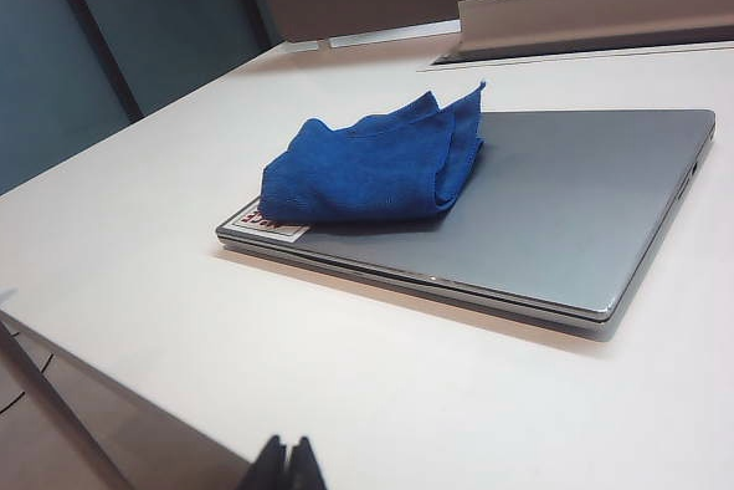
Prompt: If you cropped inward from the left edge of this photo, which would be cut off first, the laptop or the blue rag?
Response: the blue rag

Prompt: If you numbered the laptop and the blue rag from left to right, which would get number 1: the blue rag or the laptop?
Response: the blue rag

